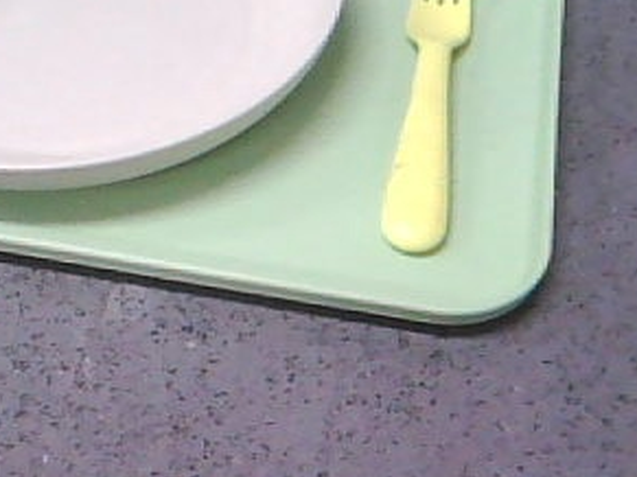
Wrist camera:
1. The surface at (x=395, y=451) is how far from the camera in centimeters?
about 31.7 cm
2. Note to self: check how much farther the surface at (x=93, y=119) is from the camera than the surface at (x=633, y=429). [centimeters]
about 7.2 cm
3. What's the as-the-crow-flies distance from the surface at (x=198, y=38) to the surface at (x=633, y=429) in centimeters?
about 22.5 cm
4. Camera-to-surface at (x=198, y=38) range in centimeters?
about 43.4 cm
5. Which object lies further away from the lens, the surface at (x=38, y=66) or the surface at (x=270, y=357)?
the surface at (x=38, y=66)
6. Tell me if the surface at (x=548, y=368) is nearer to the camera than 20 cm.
nope
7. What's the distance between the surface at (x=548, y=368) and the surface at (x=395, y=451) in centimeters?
about 5.9 cm
